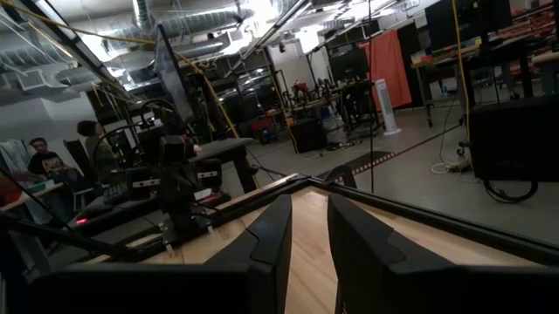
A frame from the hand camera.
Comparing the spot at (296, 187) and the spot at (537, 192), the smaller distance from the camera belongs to the spot at (296, 187).
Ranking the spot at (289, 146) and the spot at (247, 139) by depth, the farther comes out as the spot at (289, 146).
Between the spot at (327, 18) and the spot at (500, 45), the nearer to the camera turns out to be the spot at (500, 45).
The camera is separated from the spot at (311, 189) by 0.80 m.
